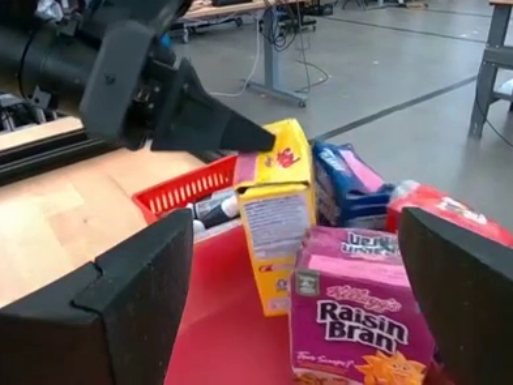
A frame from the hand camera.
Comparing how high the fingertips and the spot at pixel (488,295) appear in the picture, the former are higher.
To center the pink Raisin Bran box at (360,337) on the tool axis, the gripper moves 2 inches right and 5 inches down.
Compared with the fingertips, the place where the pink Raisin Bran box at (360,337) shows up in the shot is lower.
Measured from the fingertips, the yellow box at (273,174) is 6 inches away.
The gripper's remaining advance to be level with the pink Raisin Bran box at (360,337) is 3 inches.
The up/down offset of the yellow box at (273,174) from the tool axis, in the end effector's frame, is 2 inches down.
